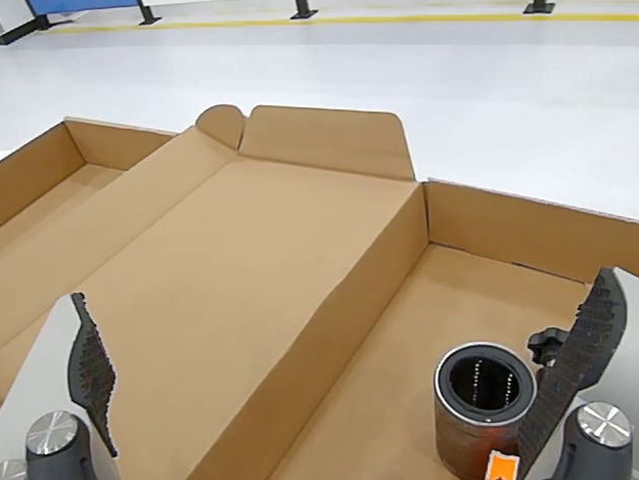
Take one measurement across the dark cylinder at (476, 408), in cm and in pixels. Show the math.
True size ≈ 8.1 cm
Opposite edges: (456, 476), (496, 344)
Size in the image = √((496 - 456)² + (476 - 344)²) = 138 px
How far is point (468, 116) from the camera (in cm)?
180.9
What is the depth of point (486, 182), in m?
1.53
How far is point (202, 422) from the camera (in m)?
0.28
